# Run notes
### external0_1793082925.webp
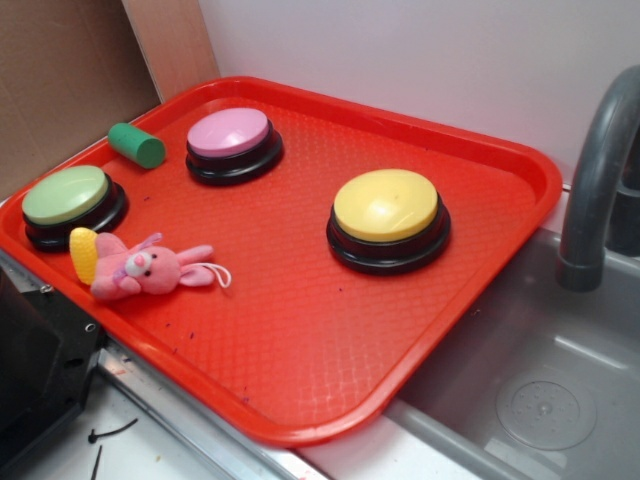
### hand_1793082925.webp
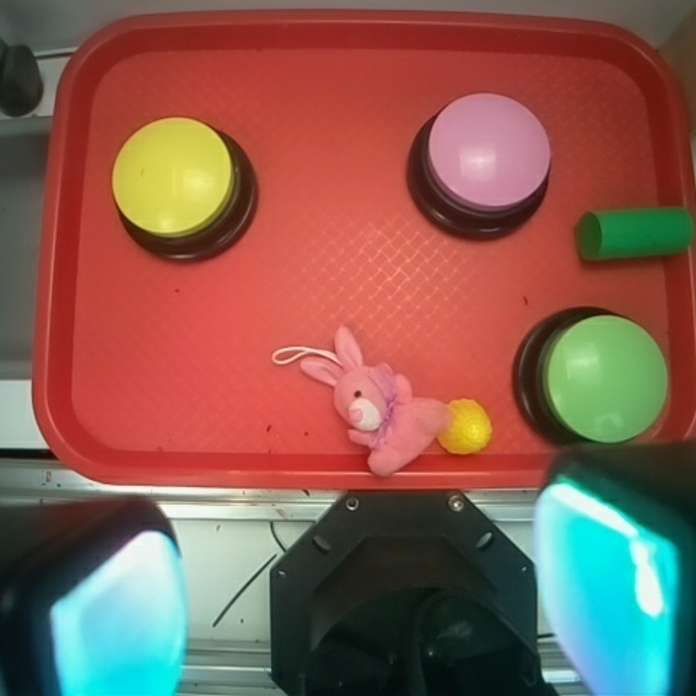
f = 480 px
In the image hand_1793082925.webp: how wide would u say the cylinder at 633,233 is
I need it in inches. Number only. 1.2
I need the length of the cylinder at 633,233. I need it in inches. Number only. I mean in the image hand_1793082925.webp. 2.8
